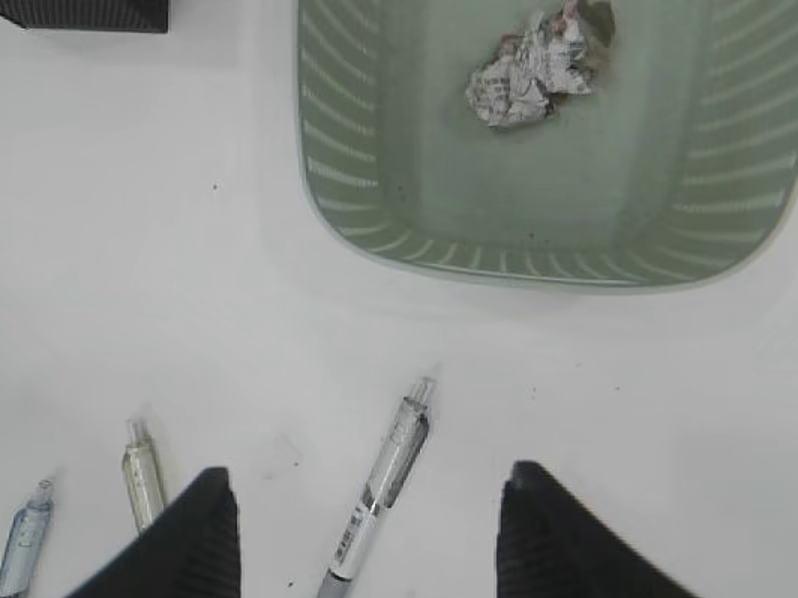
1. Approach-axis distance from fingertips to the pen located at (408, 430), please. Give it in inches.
6.7 inches ahead.
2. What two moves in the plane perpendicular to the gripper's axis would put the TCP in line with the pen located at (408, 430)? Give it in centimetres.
Move 2.2 centimetres right and 9.7 centimetres down.
